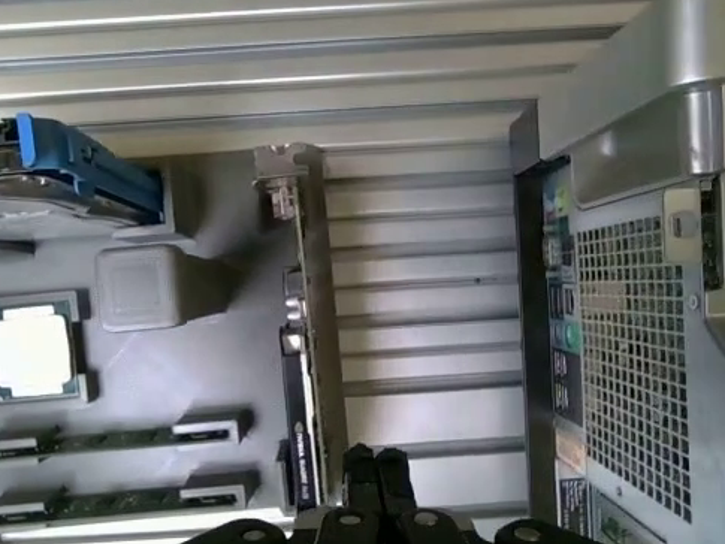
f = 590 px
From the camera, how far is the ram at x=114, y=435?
32.0 cm

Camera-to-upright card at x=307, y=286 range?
26.0 cm

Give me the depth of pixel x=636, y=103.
21.0 cm

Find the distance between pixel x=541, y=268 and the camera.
33.2 cm

